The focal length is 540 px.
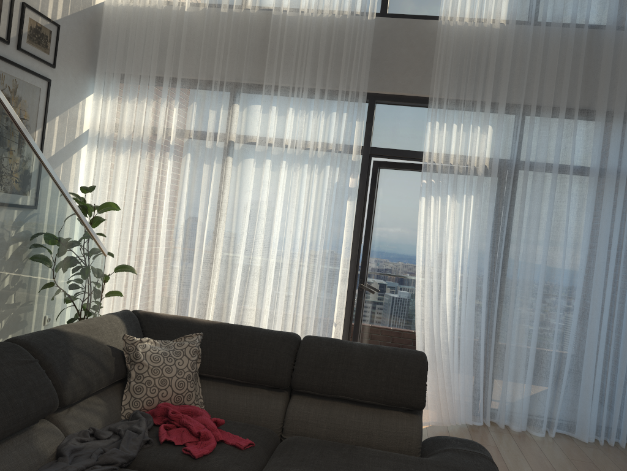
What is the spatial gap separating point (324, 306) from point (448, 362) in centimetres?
102

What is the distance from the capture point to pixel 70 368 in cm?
213

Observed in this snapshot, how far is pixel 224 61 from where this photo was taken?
4551 millimetres

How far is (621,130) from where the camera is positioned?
3973 mm

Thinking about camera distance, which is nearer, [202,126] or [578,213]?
[578,213]

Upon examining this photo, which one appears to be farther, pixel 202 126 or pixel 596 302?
pixel 202 126

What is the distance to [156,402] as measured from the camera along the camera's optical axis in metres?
2.44

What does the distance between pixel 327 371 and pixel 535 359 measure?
220 centimetres

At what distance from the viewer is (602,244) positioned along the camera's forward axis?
13.0ft

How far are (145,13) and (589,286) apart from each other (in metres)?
4.14

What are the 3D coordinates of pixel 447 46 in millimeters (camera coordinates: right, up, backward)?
(1023, 1440, -4152)

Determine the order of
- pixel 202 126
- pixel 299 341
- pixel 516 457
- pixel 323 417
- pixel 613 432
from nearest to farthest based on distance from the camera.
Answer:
1. pixel 323 417
2. pixel 299 341
3. pixel 516 457
4. pixel 613 432
5. pixel 202 126

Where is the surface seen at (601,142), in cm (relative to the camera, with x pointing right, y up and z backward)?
(212, 68, -399)

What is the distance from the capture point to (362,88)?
4257 millimetres

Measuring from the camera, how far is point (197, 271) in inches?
174

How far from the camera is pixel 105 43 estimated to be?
4569mm

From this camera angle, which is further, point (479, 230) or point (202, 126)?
point (202, 126)

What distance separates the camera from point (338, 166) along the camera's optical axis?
14.4 feet

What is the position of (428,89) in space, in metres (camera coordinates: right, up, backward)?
(0.92, 1.16, -4.34)

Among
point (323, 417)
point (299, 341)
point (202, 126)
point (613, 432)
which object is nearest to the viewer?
point (323, 417)

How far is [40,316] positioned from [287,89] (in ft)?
8.56

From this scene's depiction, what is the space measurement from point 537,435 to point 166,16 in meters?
4.44

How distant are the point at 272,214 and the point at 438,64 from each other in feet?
5.66
